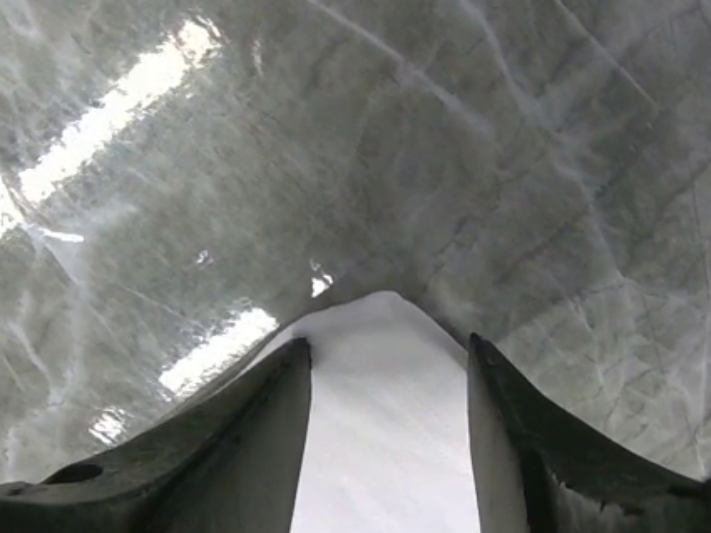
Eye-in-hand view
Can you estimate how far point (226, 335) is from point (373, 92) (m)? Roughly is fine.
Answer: Approx. 0.06 metres.
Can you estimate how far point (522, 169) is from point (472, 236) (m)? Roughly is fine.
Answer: Approx. 0.02 metres.
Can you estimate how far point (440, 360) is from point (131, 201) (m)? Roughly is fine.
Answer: Approx. 0.08 metres.
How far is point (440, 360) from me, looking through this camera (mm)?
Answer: Approx. 154 millimetres.
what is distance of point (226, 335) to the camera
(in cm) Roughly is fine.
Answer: Approx. 15 centimetres.
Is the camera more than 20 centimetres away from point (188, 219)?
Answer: Nope.
